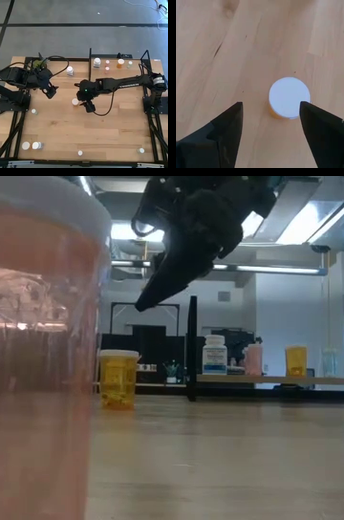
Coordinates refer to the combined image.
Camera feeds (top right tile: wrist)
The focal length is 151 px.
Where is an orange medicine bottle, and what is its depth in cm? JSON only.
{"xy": [289, 97], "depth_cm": 16.1}
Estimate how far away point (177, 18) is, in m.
0.268
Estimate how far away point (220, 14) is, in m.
0.272
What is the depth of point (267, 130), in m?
0.215
